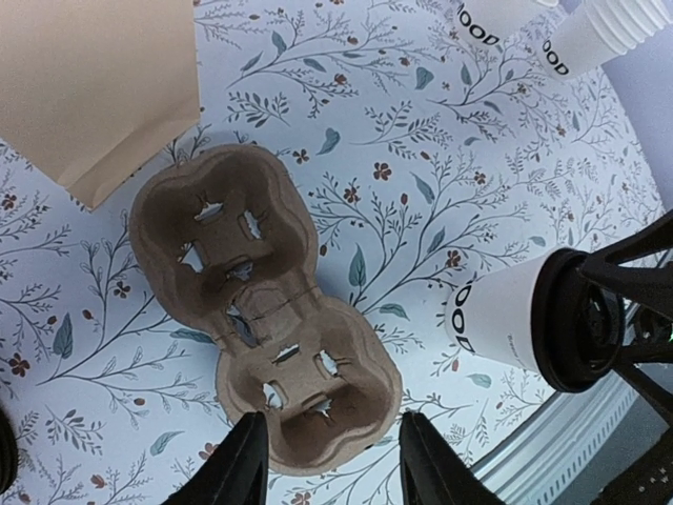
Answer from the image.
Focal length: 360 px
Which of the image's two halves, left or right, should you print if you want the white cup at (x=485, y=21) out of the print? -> left
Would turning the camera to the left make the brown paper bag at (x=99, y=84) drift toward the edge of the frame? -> no
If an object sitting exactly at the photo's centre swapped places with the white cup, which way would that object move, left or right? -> right
